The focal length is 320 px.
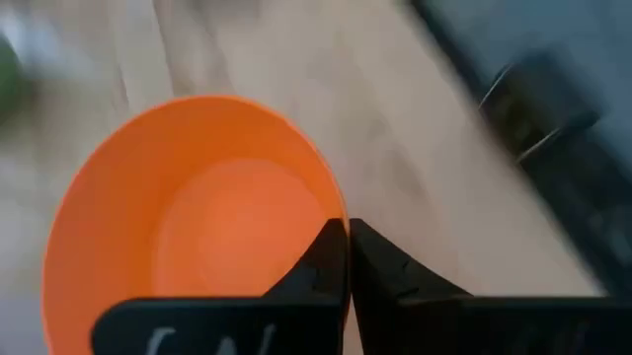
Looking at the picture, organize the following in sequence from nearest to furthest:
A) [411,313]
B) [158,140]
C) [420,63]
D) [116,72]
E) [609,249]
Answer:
[411,313] → [158,140] → [609,249] → [420,63] → [116,72]

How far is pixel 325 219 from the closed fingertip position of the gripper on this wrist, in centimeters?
2.2

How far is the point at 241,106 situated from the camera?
0.11m

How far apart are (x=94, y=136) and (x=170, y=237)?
0.623ft

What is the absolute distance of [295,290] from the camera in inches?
2.40

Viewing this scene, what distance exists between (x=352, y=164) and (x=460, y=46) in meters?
0.12

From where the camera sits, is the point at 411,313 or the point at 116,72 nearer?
the point at 411,313

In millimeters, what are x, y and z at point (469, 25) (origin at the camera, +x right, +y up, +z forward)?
(116, 120, 244)

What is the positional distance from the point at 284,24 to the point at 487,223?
22.4 centimetres

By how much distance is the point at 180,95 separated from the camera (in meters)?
0.27

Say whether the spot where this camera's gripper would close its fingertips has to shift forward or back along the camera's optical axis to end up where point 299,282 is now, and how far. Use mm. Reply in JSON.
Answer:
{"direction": "back", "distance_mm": 45}

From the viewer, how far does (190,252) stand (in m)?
0.14

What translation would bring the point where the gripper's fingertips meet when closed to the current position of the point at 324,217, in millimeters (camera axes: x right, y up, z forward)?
(-8, 4, 21)

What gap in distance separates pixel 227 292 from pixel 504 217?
0.552 feet

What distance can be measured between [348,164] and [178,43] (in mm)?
196

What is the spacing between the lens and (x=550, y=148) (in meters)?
0.17

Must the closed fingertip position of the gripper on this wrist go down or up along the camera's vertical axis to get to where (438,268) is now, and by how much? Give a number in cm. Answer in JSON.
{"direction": "down", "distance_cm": 3.5}

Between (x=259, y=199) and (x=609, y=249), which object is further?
(x=609, y=249)

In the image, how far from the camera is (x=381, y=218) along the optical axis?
0.21 m

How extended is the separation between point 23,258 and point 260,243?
9.26 inches

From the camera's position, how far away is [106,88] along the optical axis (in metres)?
0.28

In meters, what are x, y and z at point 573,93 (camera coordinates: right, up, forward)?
(0.128, 0.044, 0.159)

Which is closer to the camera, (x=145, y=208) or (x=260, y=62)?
(x=145, y=208)

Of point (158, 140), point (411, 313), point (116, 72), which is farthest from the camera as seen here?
point (116, 72)

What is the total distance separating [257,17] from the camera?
0.28m

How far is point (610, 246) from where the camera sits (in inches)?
6.87

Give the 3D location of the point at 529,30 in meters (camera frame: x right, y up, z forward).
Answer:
(0.156, 0.112, 0.234)
